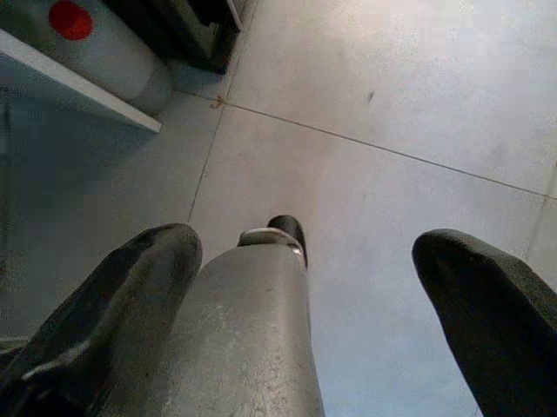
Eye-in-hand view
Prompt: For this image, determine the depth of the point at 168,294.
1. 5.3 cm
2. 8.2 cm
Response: 2. 8.2 cm

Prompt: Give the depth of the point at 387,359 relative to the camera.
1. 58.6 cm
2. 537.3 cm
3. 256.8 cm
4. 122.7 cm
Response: 1. 58.6 cm

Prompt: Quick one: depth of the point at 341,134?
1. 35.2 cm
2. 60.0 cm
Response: 2. 60.0 cm

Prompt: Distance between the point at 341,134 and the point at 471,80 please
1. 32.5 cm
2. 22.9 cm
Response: 2. 22.9 cm

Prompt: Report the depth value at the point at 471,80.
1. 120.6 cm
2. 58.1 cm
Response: 2. 58.1 cm

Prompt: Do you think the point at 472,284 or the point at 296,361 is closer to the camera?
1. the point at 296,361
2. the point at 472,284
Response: 2. the point at 472,284

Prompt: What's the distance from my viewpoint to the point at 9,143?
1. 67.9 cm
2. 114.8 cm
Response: 1. 67.9 cm

